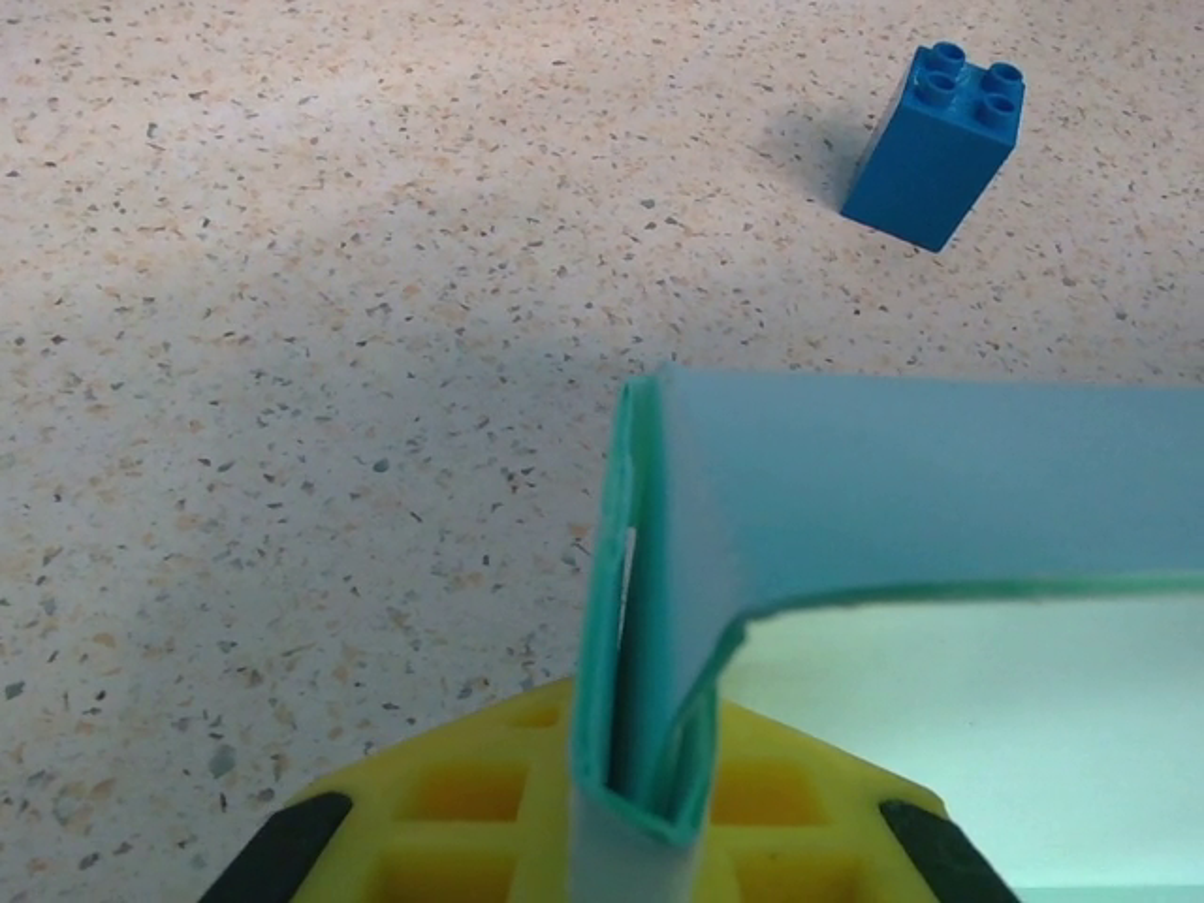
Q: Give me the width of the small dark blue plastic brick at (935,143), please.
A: ~3.2 cm.
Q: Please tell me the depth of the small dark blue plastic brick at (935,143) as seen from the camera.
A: ~19.3 cm.
